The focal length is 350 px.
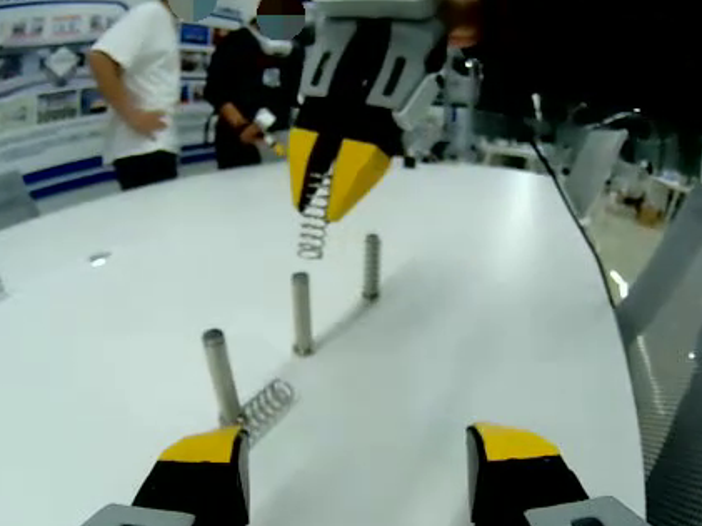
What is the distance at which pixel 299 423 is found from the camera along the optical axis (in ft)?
0.585

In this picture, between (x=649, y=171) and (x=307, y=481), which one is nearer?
(x=307, y=481)

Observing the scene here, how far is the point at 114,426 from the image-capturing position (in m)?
0.155

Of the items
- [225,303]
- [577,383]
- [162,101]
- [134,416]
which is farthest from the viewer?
[162,101]

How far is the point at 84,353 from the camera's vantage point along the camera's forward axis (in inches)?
8.33

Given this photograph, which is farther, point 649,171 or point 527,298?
point 649,171

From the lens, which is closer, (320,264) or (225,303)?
(225,303)

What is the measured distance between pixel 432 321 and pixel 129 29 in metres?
1.217

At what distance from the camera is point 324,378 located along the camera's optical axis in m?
0.215

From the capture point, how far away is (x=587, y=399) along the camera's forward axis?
18.2 cm

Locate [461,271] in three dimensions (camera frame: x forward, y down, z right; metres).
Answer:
(0.378, 0.009, 0.122)

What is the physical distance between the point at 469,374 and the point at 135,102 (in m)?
1.199

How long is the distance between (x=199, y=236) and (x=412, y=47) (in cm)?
41.4

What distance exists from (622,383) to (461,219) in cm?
43.2

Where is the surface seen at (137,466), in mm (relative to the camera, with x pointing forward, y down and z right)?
(134, 103, -109)

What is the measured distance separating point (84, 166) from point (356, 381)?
2122mm

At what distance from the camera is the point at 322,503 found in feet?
0.429

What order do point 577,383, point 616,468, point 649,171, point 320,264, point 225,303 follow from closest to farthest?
point 616,468 < point 577,383 < point 225,303 < point 320,264 < point 649,171

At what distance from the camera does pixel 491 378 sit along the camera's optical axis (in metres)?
0.212

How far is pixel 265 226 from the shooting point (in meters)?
0.530

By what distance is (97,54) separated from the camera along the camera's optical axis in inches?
29.25

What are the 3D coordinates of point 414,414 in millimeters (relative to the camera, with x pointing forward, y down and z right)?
(185, 86, 36)

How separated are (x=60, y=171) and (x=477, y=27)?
2130 millimetres
